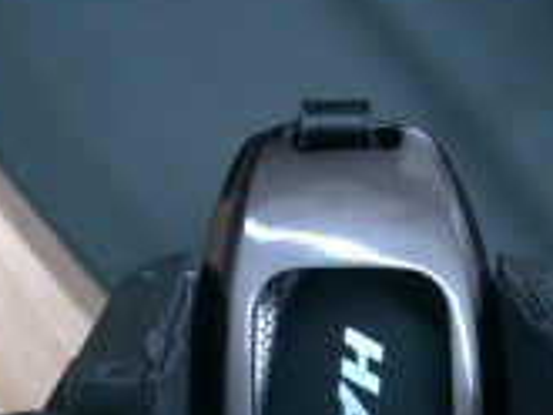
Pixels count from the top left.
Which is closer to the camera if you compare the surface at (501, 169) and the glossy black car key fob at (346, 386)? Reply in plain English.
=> The glossy black car key fob at (346, 386) is closest.
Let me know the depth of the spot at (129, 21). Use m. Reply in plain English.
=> Maybe 0.189 meters.
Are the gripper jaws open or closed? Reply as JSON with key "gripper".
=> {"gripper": "open"}
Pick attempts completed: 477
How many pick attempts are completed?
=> 477 pick attempts have been completed.
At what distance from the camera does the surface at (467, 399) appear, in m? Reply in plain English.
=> Roughly 0.084 meters from the viewpoint.
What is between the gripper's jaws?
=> A glossy dark metallic case
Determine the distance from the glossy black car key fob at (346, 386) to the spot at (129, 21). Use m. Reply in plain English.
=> Just about 0.133 meters.
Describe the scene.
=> A glossy dark metallic case with a black strap loop at its top sits between two black gripper jaws. White lettering shows on the black area inside its frame. Behind it is a dark grey-green surface, with a light wood-toned area at the lower left.
